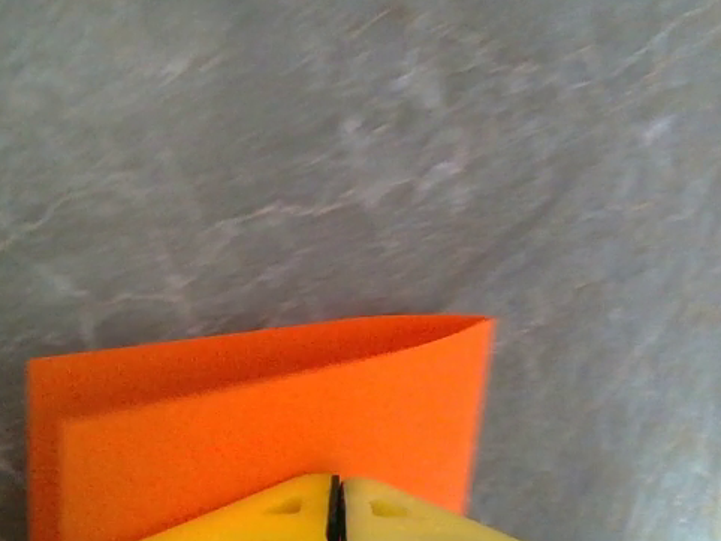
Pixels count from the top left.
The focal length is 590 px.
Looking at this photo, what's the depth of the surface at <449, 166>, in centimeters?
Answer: 13.2 cm
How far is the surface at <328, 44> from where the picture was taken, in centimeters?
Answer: 10.2 cm
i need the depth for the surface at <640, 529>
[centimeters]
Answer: 29.7 cm
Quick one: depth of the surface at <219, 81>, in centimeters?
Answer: 8.7 cm
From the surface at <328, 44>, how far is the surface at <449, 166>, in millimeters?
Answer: 43 mm
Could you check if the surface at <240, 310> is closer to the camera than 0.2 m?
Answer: Yes
